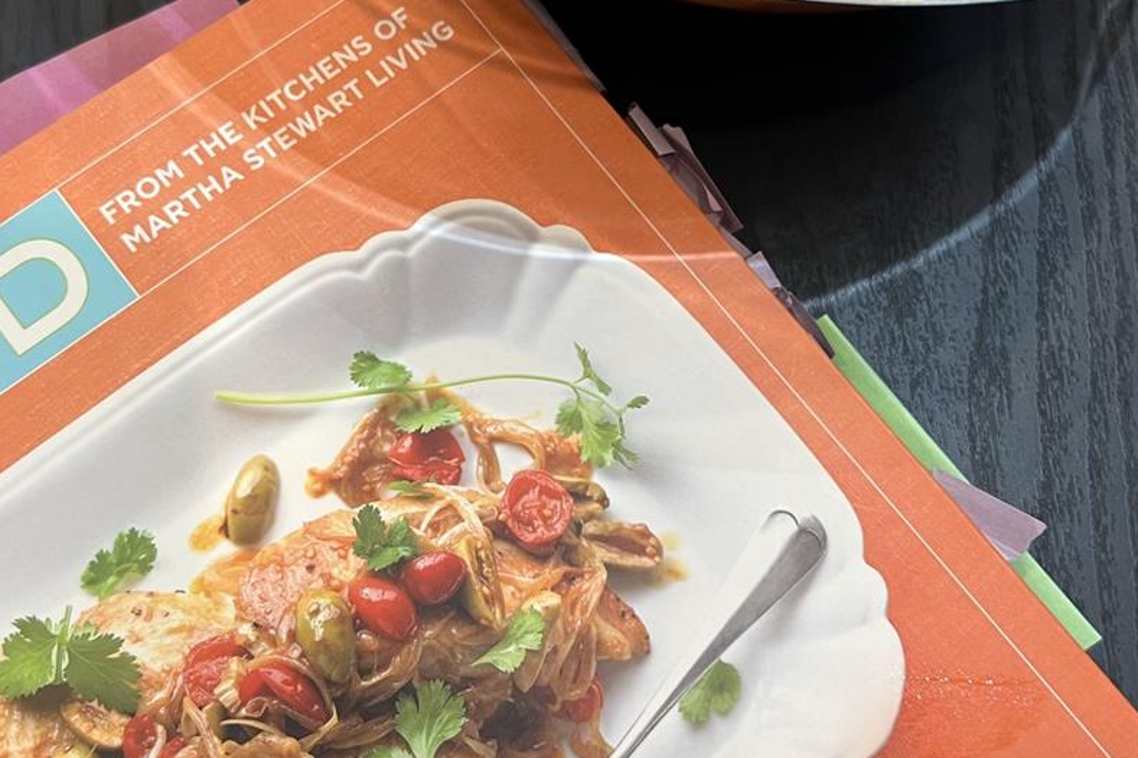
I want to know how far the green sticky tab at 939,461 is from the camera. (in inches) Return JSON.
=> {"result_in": 12.7}
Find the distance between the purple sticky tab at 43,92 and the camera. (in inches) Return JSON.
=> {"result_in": 12.8}
